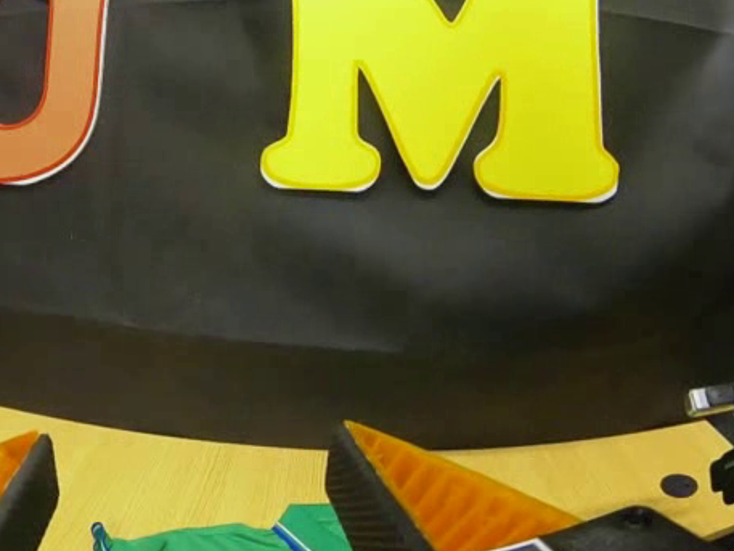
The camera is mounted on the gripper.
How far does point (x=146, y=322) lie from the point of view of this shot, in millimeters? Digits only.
432
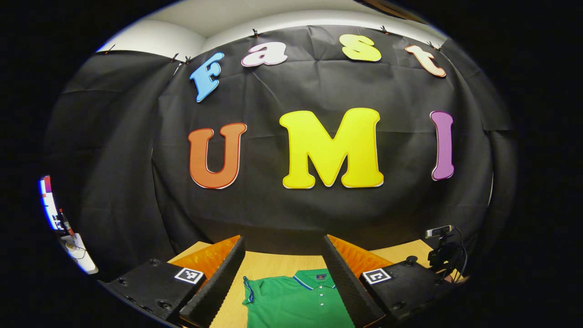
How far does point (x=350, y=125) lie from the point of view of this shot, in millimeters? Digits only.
396
